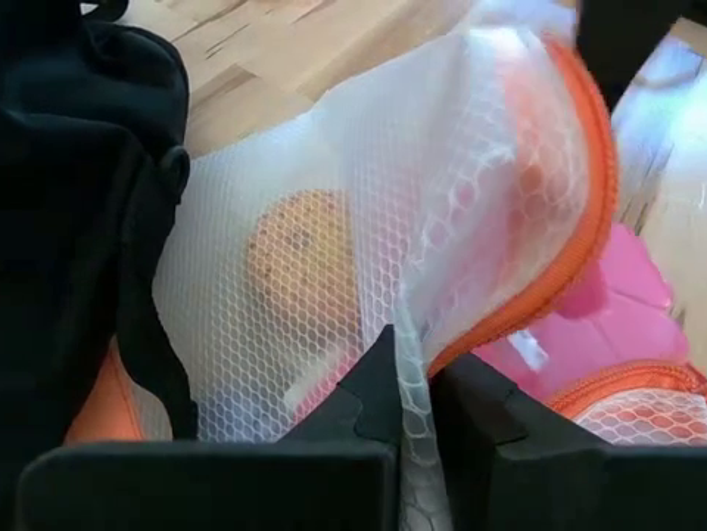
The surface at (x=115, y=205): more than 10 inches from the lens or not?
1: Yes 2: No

2

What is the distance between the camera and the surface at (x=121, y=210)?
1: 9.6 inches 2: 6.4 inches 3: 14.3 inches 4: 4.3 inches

2

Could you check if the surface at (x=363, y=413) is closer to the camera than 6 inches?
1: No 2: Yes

2

